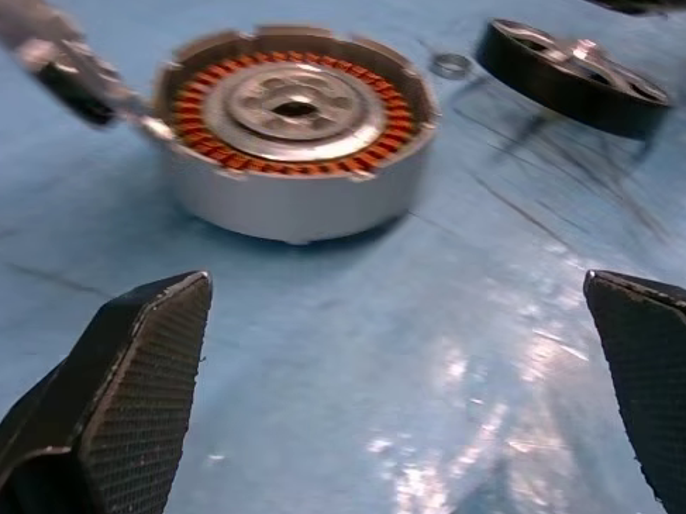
please estimate depth for the spot at pixel (213, 47)
About 18.6 cm.
Is the spot at pixel (362, 200) located more distant from the camera compared to the spot at pixel (272, 468)?
Yes.
please estimate depth for the spot at pixel (671, 390)
About 7.4 cm.
How far does the camera sit from the spot at pixel (352, 326)?
About 15.2 cm.
The spot at pixel (551, 242) closer than the spot at pixel (64, 82)?
No.
How far is the spot at pixel (352, 326) to the spot at pixel (64, 82)?
About 8.9 cm.
What's the length of the vector from the spot at pixel (671, 390) to the spot at pixel (362, 200)?
About 9.8 cm.
